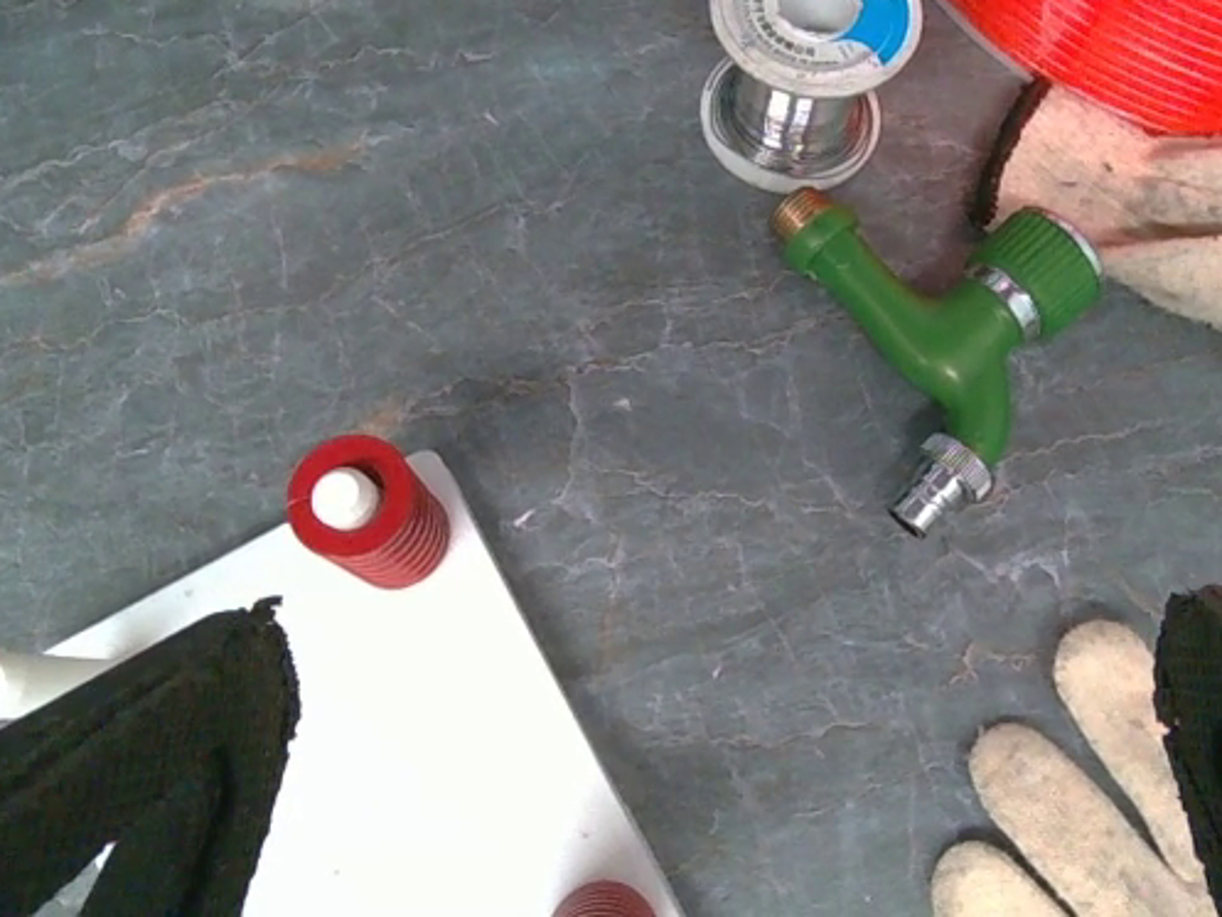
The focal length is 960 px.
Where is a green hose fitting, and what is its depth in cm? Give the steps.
Position in the image: (1031, 279)
Edge pixels: (884, 353), (1097, 263)
Size in the image = sqrt((1097 - 884)^2 + (353 - 263)^2) = 231 px
Actual size ≈ 7.0 cm
Distance = focal length * actual size / size in the image = 960 * 7.0 / 231 = 29.1 cm
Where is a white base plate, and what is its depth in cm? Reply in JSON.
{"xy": [446, 787], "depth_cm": 25.0}
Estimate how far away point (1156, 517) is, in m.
0.300
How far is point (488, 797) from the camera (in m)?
0.250
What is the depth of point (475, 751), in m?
0.253
